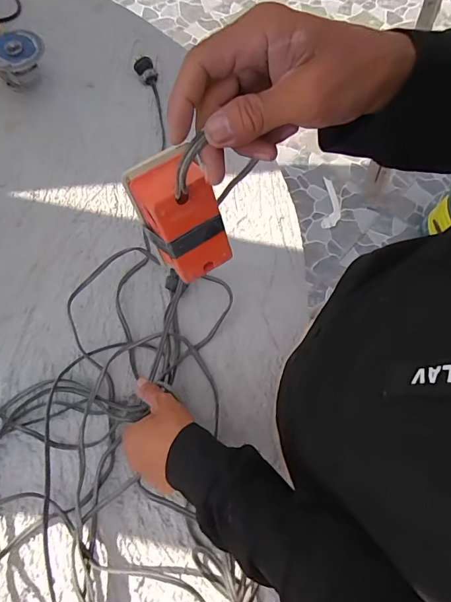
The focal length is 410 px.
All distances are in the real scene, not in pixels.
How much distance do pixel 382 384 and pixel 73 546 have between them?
42.0cm

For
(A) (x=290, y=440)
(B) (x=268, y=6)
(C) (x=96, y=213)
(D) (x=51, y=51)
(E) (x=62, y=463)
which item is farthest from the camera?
(D) (x=51, y=51)

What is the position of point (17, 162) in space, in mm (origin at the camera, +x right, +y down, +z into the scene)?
(-355, -237, 664)

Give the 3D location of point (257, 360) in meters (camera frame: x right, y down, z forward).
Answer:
(0.045, 0.086, 0.603)

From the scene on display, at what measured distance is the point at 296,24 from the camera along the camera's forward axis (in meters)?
0.219

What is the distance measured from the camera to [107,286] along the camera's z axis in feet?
2.035

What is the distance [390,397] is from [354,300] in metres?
0.122

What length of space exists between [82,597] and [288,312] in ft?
1.443

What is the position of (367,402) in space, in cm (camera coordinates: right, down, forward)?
(10.0, 7.1, 30.0)

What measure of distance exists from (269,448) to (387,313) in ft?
1.014

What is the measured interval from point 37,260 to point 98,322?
146mm

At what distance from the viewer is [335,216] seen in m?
1.512

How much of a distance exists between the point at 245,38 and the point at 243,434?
1.549ft

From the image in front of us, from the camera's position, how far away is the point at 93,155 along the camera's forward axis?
0.685 metres

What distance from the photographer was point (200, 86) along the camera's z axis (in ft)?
0.733

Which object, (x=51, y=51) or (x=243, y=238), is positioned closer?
(x=243, y=238)

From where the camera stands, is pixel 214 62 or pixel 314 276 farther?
pixel 314 276

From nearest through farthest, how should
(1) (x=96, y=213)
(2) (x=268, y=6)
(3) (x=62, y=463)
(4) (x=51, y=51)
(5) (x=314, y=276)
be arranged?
(2) (x=268, y=6)
(3) (x=62, y=463)
(1) (x=96, y=213)
(4) (x=51, y=51)
(5) (x=314, y=276)

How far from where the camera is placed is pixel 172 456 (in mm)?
414

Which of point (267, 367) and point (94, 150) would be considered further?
point (94, 150)

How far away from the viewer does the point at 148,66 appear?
0.732 m

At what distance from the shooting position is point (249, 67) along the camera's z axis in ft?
0.753

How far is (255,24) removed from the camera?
0.216 metres
